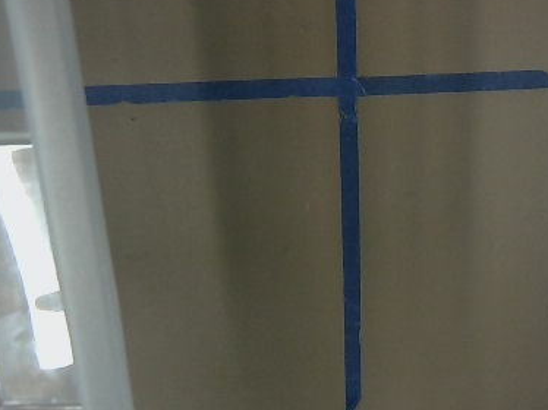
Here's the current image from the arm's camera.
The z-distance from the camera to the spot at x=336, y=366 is forty-one centimetres.
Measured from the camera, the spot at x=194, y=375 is forty-two centimetres away.
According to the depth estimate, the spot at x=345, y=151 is thirty-six centimetres from the camera.
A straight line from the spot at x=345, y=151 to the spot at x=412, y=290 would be nine centimetres long.
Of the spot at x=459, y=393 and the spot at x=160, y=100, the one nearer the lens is the spot at x=160, y=100.
